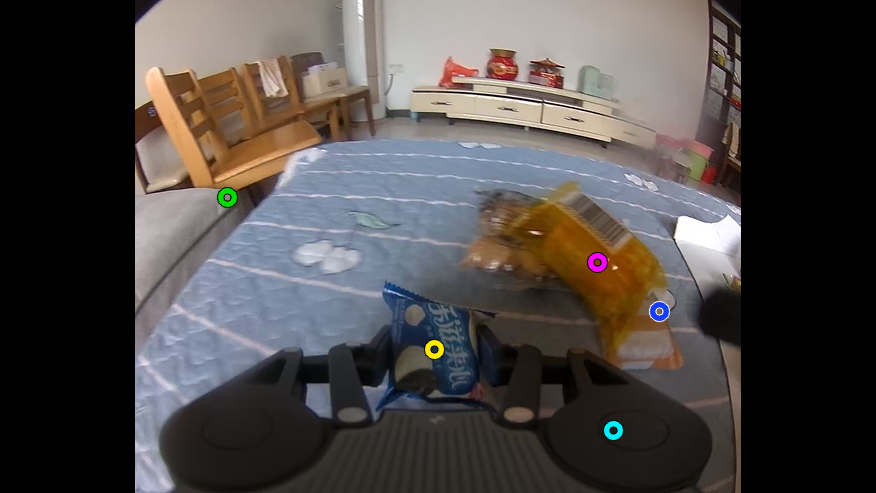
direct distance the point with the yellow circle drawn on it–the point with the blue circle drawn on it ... 15.7cm
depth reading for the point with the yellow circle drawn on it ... 11.7cm
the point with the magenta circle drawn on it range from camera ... 14.0cm
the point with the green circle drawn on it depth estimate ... 48.5cm
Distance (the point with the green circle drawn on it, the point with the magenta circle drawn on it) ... 66.4cm
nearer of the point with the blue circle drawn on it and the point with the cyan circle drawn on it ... The point with the cyan circle drawn on it
